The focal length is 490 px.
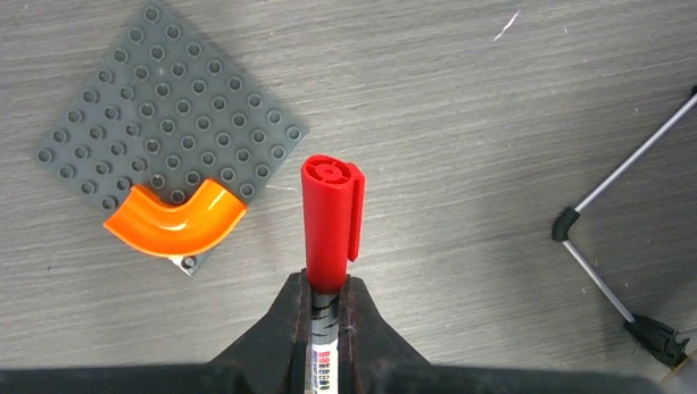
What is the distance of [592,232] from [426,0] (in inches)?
8.11

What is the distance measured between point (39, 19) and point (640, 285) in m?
0.461

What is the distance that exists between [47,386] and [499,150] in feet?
1.137

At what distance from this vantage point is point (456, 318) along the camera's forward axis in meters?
0.366

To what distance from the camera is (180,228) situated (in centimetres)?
30.6

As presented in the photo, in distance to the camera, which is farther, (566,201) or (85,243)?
(566,201)

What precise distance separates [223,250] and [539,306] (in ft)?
0.783

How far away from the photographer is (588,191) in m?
0.365

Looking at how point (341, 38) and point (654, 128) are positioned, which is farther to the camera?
point (654, 128)

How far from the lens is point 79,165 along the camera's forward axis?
310 mm

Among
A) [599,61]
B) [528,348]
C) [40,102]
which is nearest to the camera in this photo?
[40,102]

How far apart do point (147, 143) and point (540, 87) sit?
0.267 meters

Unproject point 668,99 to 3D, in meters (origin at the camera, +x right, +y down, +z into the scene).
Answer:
(0.228, -0.069, 0.362)

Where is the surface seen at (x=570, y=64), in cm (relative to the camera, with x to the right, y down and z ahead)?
(15.3, -9.1, 34.9)

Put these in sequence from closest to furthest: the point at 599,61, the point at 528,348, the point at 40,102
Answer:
the point at 40,102 < the point at 599,61 < the point at 528,348

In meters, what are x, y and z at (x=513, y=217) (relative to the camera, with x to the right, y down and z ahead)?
(0.119, 0.015, 0.360)

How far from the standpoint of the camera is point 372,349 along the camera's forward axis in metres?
0.086

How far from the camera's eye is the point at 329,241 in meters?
0.119

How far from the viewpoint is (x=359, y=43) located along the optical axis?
1.082 ft

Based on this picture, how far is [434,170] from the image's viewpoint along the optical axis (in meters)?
0.348

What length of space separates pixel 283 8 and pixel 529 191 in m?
0.211

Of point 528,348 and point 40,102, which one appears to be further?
point 528,348

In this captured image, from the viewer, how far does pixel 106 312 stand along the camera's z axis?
334mm
